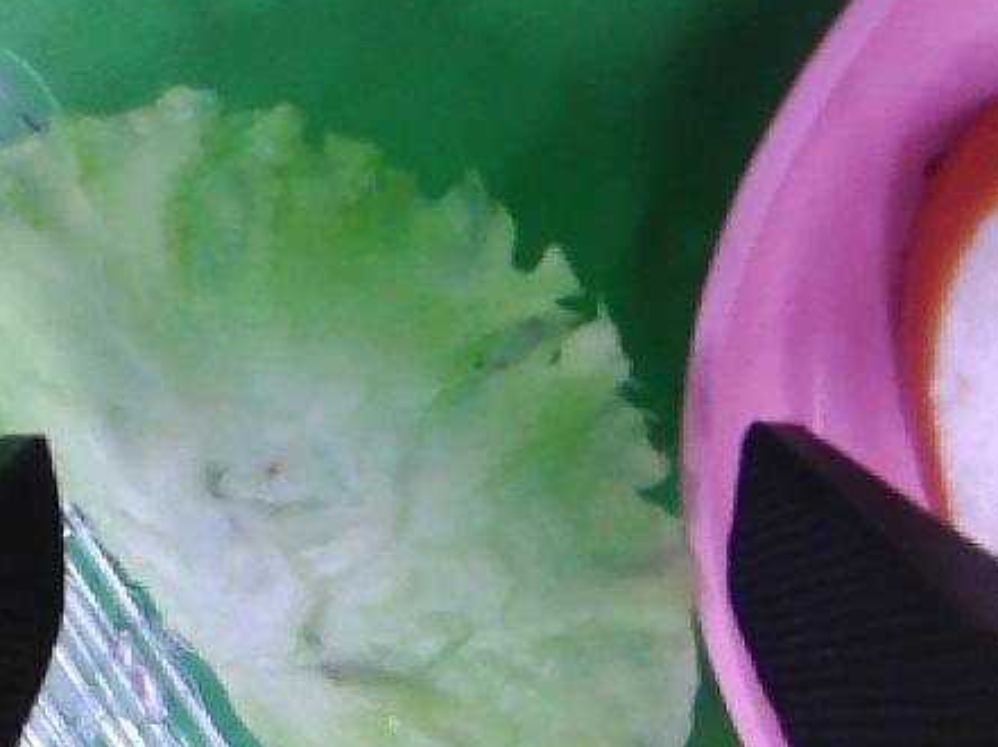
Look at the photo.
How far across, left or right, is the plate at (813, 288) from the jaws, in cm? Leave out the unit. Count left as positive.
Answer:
-5.2
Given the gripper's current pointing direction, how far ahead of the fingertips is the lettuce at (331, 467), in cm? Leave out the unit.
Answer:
1.0
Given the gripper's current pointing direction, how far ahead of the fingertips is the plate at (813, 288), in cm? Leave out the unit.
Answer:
2.4
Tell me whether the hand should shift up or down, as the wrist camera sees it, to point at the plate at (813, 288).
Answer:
up
